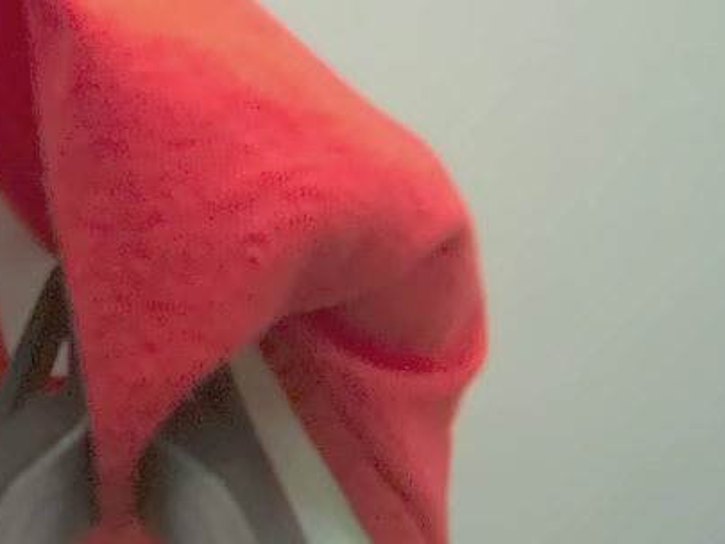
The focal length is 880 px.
How far away does the spot at pixel <632, 385> sit from the point where this was shot?
Answer: 27.3 inches
How far away does the spot at pixel <573, 512> sit from the point where this was shot?
Answer: 28.9 inches
How far away does the spot at pixel <634, 183> sit from the point where this was shot?
Answer: 25.4 inches
How far away does the spot at pixel <632, 129> sit from the point where this was shot?
Answer: 24.9 inches
How far away does the spot at pixel <657, 20> sit from the point where this was shot?
Answer: 24.0 inches
How far away does the spot at pixel <648, 507> sit from the point where this was shot?
Answer: 28.4 inches
What distance separates the spot at pixel <437, 110> from the camera?
Answer: 25.5 inches
